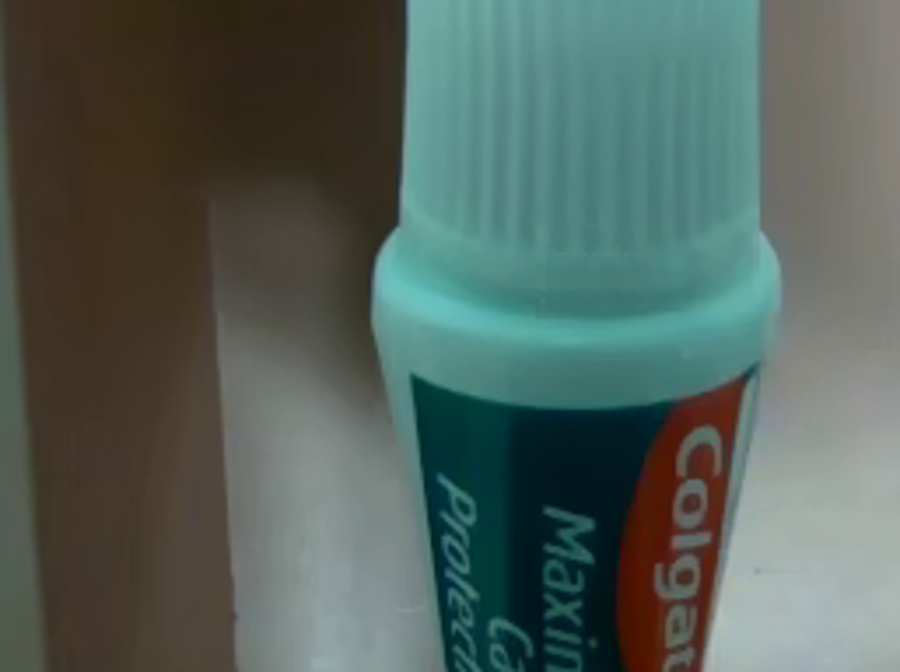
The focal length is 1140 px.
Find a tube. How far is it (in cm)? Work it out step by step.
Location: (579, 288)
Opposite edges: (397, 425), (751, 425)
Apparent size = 751 - 397 = 354 px
True size ≈ 1.9 cm
Depth = focal length * true size / apparent size = 1140 * 1.9 / 354 = 6.1 cm
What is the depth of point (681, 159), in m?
0.06
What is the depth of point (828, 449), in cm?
17.5
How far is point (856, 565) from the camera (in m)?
0.18
